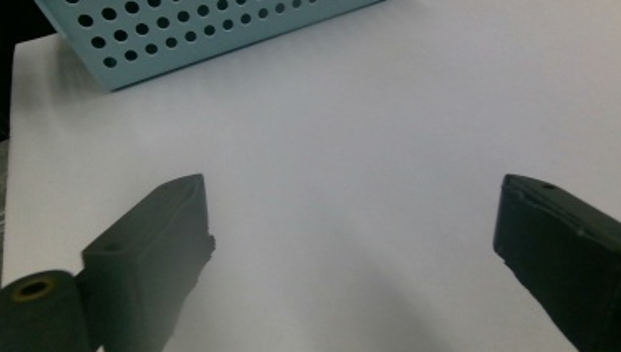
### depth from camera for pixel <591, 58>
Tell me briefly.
About 0.242 m.

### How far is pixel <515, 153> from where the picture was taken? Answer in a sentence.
I'd estimate 0.195 m.

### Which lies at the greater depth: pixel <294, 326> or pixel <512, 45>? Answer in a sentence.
Pixel <512, 45> is further.

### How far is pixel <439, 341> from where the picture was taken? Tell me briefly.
Close to 0.139 m.

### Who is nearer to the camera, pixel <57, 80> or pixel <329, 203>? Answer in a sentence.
Pixel <329, 203> sits closer.

